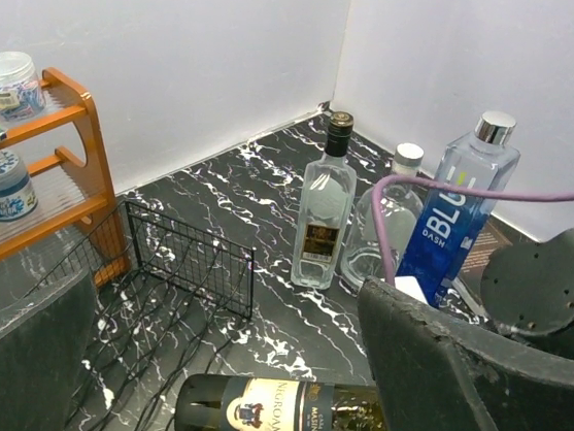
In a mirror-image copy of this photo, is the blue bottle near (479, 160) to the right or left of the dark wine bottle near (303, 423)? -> Left.
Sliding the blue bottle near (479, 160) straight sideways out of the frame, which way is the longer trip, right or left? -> Left.
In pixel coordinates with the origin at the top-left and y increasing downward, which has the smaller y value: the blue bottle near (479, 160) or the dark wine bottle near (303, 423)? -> The blue bottle.
